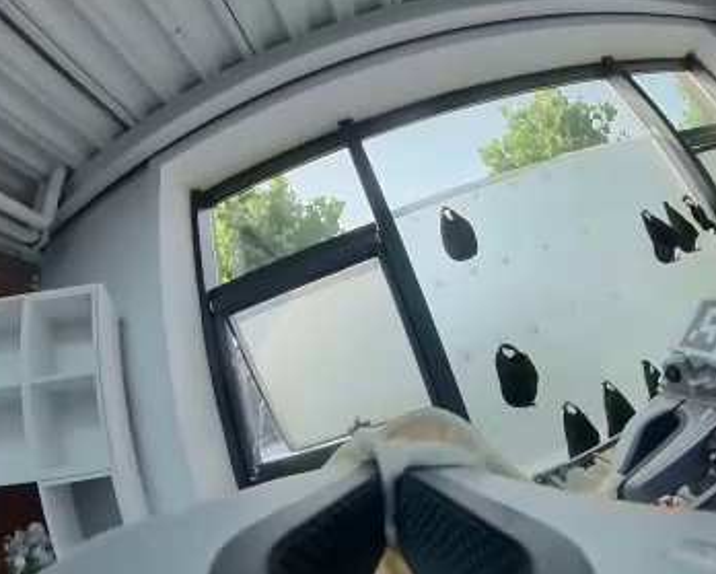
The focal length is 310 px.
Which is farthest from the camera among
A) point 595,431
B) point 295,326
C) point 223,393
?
point 295,326

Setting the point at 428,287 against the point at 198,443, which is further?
the point at 428,287

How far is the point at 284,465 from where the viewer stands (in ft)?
3.632

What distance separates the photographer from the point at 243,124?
4.433ft

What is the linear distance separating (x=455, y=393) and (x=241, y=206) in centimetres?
140.1

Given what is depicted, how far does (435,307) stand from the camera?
1.240 m

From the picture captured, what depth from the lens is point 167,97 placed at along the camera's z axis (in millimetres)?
1346

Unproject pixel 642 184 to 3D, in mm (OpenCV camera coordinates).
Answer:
(1394, -542, 1160)

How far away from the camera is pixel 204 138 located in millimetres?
1363

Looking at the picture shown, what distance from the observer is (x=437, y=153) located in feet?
4.767

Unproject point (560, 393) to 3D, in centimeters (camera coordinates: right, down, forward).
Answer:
(78.8, 41.0, 102.1)

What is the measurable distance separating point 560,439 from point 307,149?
1.787 meters

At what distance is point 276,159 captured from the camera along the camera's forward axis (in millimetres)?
1604

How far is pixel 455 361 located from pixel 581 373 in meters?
0.516

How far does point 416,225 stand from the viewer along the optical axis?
1.363 m

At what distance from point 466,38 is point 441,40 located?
0.388ft

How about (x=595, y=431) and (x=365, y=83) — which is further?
(x=365, y=83)

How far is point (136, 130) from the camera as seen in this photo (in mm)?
1363

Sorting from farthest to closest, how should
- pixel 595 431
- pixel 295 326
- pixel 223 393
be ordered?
1. pixel 295 326
2. pixel 223 393
3. pixel 595 431

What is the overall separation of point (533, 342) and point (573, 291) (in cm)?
28.4

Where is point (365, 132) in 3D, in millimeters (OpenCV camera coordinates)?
(31, -805, 1537)

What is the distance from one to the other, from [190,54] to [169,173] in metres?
0.588
